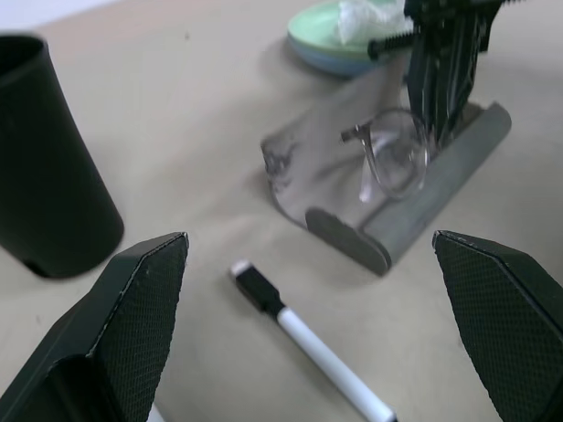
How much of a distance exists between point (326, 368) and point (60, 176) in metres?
0.15

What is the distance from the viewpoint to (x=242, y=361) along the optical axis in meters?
0.17

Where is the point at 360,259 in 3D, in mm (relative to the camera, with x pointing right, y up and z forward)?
(43, -27, 198)

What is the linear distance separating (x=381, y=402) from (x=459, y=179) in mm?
140

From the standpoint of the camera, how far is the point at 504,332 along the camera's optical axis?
72 millimetres

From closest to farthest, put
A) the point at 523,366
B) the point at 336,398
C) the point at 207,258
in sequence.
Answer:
the point at 523,366, the point at 336,398, the point at 207,258

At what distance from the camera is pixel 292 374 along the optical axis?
160mm

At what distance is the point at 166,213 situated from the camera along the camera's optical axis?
23.8 centimetres

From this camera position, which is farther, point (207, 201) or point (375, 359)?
point (207, 201)

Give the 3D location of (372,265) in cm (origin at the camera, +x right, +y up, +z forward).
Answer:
(4.9, -2.9, 19.3)

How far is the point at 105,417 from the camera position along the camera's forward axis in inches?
2.40

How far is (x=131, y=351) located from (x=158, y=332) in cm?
1.3

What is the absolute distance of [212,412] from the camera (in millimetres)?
150

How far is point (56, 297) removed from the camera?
0.652 feet

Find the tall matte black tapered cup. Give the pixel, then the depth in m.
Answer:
(43, 165), 0.162 m

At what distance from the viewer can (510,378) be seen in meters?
0.07

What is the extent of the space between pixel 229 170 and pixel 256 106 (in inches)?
3.44

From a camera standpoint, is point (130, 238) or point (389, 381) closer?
point (389, 381)

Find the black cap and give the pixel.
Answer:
(258, 289)
